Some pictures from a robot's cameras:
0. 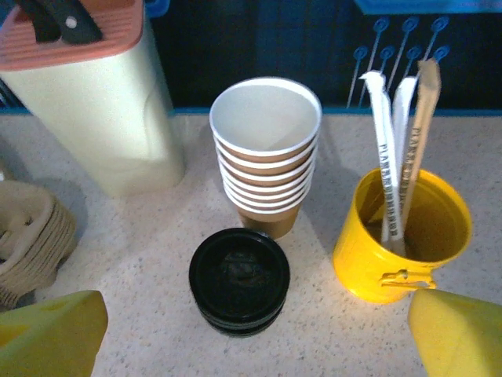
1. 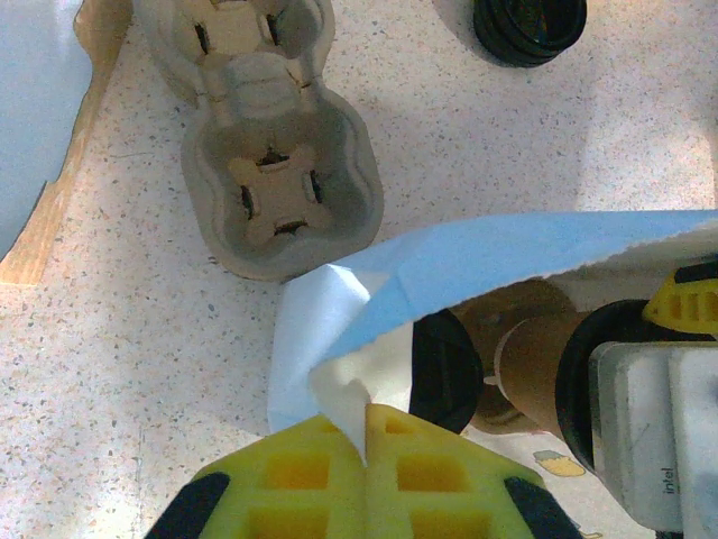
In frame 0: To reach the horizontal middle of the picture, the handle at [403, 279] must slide left.
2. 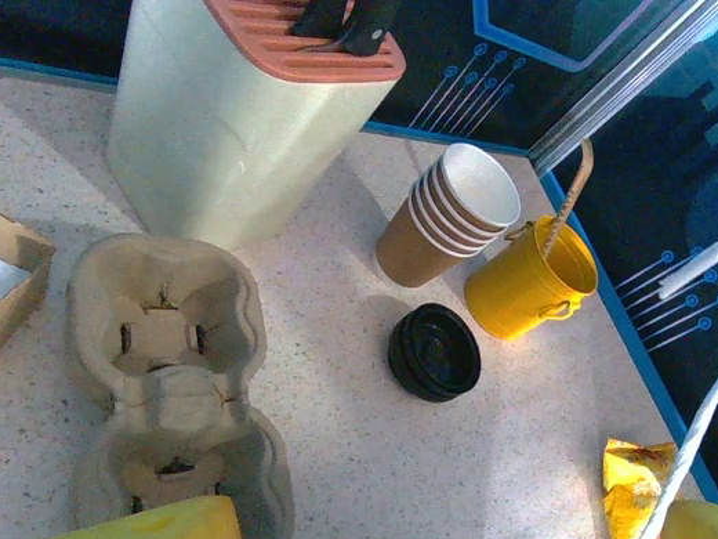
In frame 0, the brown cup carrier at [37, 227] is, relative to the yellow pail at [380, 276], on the left.
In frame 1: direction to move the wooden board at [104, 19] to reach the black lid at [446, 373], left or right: right
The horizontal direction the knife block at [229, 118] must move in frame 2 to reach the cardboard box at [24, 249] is left.
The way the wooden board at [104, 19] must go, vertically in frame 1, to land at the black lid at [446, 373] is down.
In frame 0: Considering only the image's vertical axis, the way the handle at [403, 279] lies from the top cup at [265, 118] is down.
